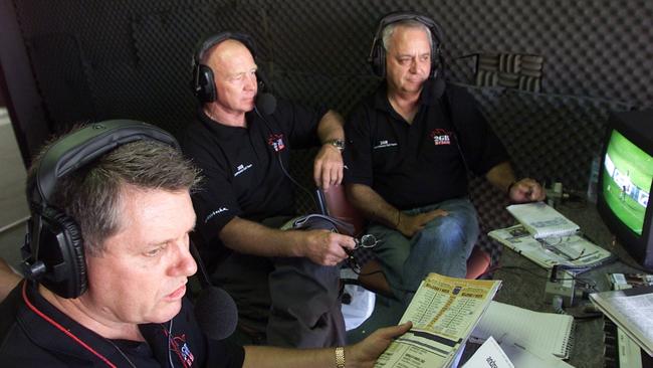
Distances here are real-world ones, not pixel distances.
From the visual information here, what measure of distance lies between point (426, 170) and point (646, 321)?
1239 millimetres

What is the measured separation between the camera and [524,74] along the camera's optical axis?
218cm

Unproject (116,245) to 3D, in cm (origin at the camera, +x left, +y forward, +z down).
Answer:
(38, 89, 11)

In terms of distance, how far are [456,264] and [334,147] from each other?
2.26 feet

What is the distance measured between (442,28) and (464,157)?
2.02 ft

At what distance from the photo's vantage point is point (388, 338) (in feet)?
4.01

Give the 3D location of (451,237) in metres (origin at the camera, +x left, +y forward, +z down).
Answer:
(-0.50, 1.95, 0.21)

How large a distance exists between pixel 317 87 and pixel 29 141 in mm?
2847

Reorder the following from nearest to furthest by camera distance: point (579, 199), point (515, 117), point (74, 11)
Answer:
point (579, 199)
point (515, 117)
point (74, 11)

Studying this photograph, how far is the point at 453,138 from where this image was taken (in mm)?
2240

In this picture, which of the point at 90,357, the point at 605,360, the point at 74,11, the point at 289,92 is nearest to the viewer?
the point at 90,357

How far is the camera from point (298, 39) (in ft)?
9.02

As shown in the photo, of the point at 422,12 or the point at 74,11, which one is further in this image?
the point at 74,11

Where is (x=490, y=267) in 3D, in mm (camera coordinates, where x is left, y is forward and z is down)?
(-706, 2115, 361)

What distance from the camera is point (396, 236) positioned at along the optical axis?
6.95 feet

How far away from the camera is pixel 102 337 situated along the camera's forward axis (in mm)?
977

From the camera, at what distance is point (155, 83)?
3.45 m

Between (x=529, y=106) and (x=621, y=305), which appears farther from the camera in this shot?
(x=529, y=106)

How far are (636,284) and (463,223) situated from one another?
0.77 meters

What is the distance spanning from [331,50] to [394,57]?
0.65m

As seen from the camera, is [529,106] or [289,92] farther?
[289,92]

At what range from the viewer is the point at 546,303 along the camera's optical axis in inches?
53.2

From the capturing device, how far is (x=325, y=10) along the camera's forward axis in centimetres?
259
